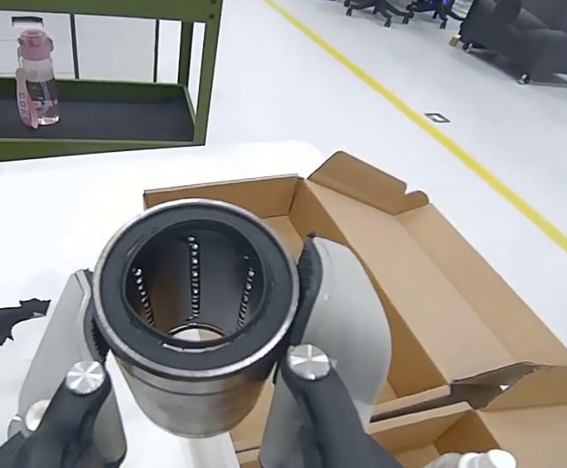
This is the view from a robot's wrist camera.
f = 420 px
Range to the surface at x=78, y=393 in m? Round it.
Roughly 0.08 meters.
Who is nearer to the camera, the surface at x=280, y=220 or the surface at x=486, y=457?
The surface at x=486, y=457.
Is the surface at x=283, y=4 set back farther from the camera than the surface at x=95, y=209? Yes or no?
Yes.
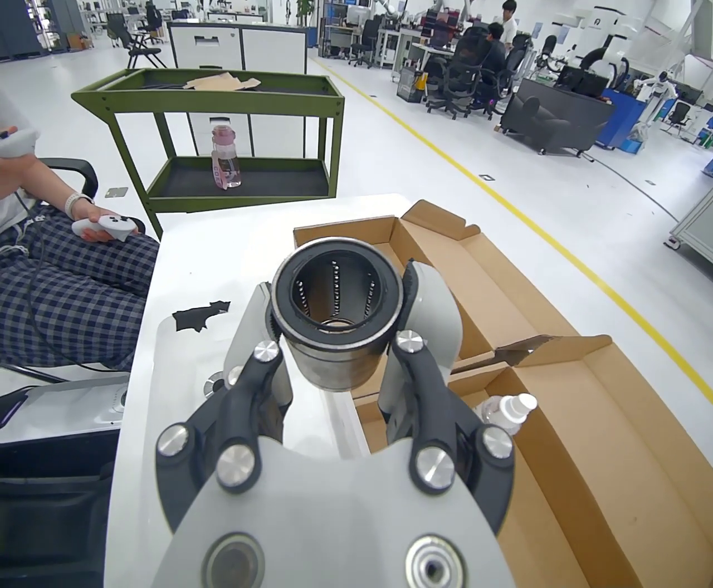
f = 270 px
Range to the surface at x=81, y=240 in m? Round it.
Roughly 0.55 meters.
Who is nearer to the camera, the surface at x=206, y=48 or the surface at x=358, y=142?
The surface at x=206, y=48.
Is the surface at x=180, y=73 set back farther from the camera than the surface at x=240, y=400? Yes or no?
Yes.
